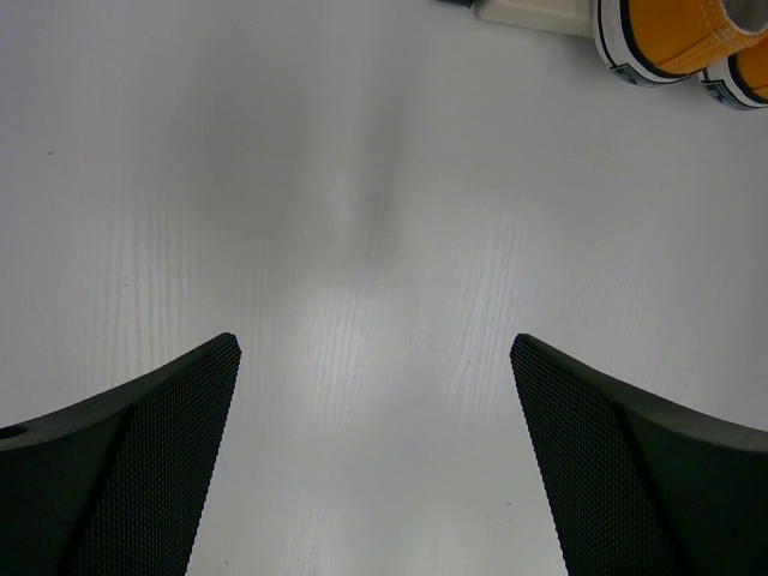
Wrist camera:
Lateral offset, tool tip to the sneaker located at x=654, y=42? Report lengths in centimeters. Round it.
14 cm right
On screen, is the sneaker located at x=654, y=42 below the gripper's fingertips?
no
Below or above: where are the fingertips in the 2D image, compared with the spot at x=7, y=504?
above
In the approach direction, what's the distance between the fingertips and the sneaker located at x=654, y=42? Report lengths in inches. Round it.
6 in
